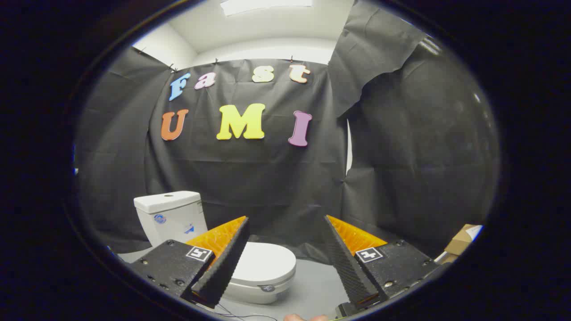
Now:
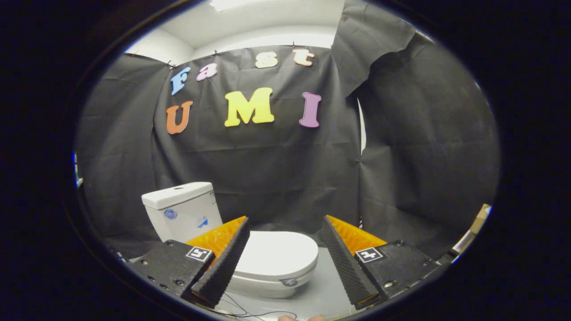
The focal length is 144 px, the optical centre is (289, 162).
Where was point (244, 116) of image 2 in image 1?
[236, 130]
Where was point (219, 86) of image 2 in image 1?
[215, 97]
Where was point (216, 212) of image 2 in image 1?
[202, 221]
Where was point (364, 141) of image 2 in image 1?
[350, 162]
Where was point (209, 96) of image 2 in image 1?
[204, 107]
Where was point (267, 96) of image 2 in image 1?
[260, 113]
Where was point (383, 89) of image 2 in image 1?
[372, 111]
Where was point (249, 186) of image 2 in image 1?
[236, 198]
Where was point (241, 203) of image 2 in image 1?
[227, 214]
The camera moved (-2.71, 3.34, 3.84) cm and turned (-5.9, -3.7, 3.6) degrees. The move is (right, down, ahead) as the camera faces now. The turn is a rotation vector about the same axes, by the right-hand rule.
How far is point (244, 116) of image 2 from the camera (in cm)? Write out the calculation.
Match in image 1: (236, 130)
Lens distortion: too large to triangulate
Estimated depth: about 103.8 cm
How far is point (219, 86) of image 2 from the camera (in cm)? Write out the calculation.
Match in image 1: (215, 97)
Lens distortion: too large to triangulate
Estimated depth: about 99.1 cm
